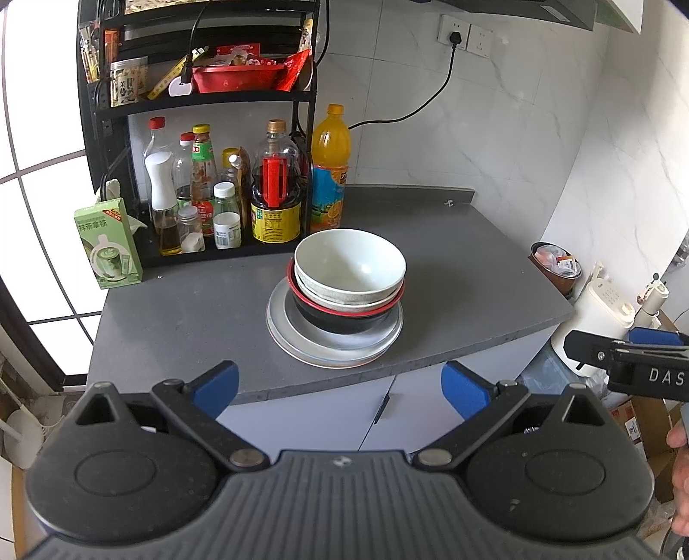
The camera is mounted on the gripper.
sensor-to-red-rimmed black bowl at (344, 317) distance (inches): 16.1
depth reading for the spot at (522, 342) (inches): 24.8
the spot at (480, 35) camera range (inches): 23.2
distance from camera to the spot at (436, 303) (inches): 23.3
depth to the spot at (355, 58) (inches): 23.3
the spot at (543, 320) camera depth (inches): 23.5
